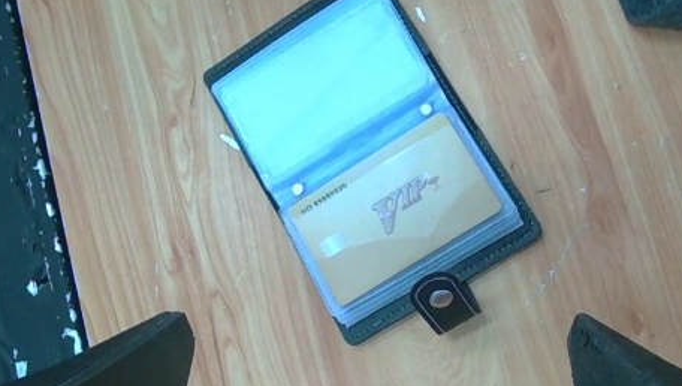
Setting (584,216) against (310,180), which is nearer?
(584,216)

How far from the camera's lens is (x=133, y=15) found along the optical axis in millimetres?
362

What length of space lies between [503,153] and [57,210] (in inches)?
9.21

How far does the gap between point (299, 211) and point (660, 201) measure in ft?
0.533

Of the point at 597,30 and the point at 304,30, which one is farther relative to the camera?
the point at 304,30

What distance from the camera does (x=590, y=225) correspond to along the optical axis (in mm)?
279

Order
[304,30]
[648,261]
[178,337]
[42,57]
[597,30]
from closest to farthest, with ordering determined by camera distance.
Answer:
[178,337] < [648,261] < [597,30] < [304,30] < [42,57]

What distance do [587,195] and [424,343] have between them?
100 mm

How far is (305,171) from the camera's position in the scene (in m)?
0.312

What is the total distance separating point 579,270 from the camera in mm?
277

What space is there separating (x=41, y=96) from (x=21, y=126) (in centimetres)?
1.9

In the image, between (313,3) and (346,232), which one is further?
(313,3)

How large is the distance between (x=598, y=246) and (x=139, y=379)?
217 mm

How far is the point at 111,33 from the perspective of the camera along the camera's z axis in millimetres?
364

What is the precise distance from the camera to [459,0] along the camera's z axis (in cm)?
31.4

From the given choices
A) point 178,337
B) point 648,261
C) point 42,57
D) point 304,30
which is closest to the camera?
point 178,337

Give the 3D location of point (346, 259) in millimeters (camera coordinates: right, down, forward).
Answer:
(3, 30, 292)

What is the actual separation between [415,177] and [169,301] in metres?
0.139

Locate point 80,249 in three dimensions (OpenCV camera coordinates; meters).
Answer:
(-0.135, 0.030, 0.347)

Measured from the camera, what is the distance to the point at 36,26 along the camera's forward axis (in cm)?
37.8

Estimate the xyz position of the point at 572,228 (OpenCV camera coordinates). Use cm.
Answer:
(10.4, 1.6, 28.1)

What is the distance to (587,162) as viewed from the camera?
28.5 centimetres

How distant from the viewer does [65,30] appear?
1.220 feet
